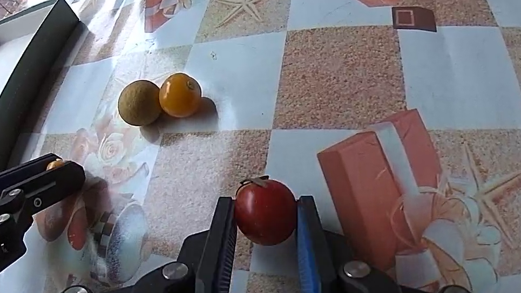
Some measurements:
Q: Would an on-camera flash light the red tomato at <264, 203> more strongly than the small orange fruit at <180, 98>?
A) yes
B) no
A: A
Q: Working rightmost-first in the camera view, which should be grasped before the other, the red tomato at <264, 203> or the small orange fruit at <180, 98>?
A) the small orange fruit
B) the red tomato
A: B
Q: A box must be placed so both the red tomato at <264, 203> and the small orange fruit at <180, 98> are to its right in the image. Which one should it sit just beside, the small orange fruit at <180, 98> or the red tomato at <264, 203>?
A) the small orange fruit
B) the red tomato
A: A
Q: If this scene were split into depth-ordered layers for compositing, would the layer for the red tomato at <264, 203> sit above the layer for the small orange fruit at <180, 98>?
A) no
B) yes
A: B
